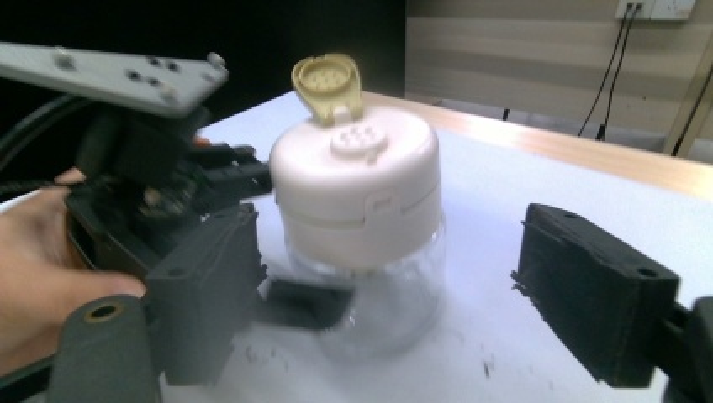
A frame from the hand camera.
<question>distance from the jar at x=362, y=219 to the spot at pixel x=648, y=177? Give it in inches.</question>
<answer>roughly 13 in</answer>
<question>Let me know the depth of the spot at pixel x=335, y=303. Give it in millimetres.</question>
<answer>154 mm.</answer>
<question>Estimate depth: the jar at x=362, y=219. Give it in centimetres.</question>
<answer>Around 15 cm.</answer>
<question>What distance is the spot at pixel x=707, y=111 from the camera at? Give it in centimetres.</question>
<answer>108 cm or so.</answer>
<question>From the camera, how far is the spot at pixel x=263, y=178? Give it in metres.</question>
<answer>Roughly 0.23 m.</answer>
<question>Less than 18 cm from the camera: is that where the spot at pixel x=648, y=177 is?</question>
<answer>No</answer>
